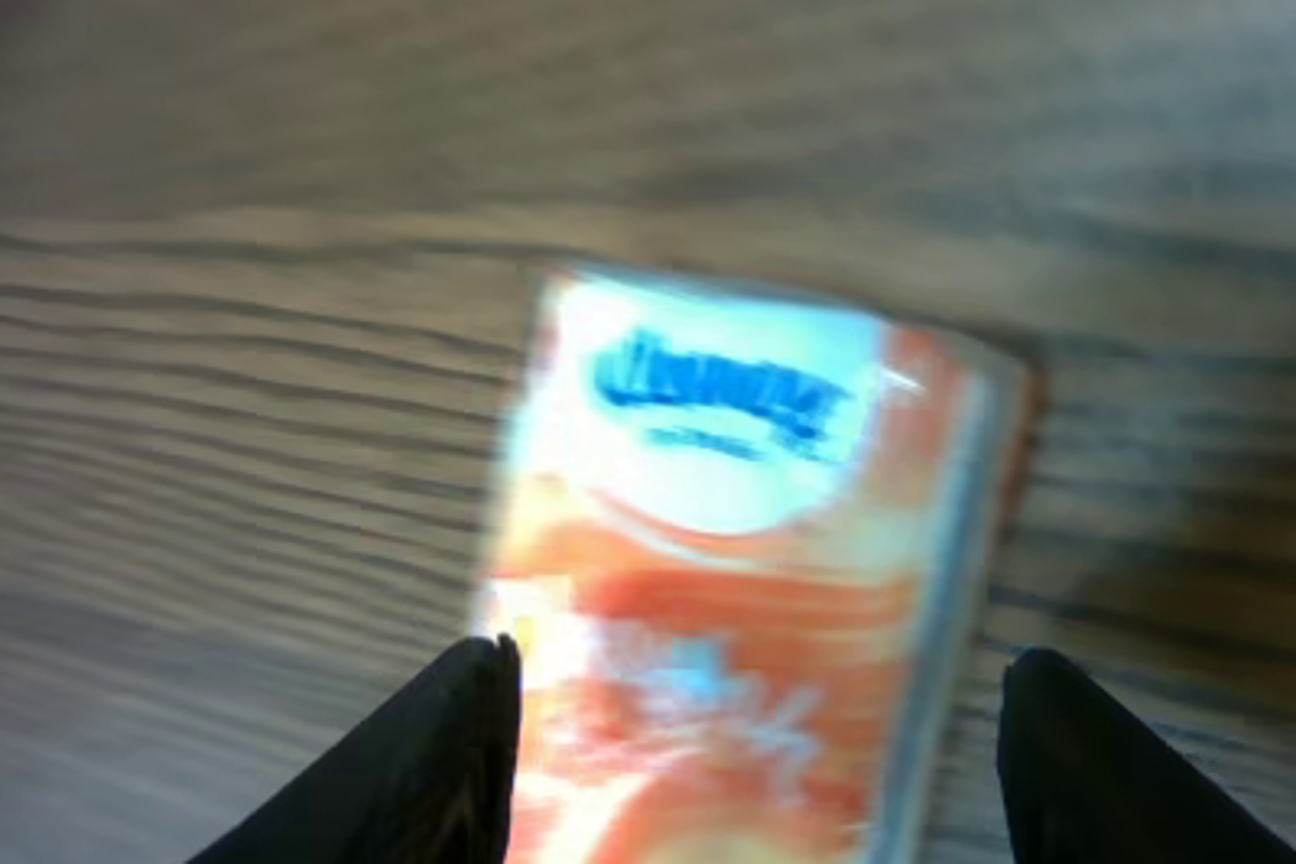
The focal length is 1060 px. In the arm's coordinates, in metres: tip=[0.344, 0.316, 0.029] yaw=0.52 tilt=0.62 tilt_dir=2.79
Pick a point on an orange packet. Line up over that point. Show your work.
Orange packet: pixel (758, 446)
Where the gripper would land: (879, 620)
Gap right in the picture ≈ -0.015 m
Gap up in the picture ≈ 0.019 m
Picture right, in the arm's axes = (cos(yaw), sin(yaw)) = (cos(0.52), sin(0.52)) = (0.868, 0.497)
Picture up, in the arm's axes = (-sin(yaw), cos(yaw)) = (-0.497, 0.868)
Move = gap right × picture right + gap up × picture up = -0.015 × (0.868, 0.497) + 0.019 × (-0.497, 0.868) = (-0.022, 0.009) m
New position = tip + move = (0.344, 0.316) + (-0.022, 0.009) = (0.322, 0.325) m
Distance to move = √((-0.022)² + 0.009²) = 0.024 m
Lined up to begin with (within 0.02 m)? 0.024 ≥ 0.02, so no
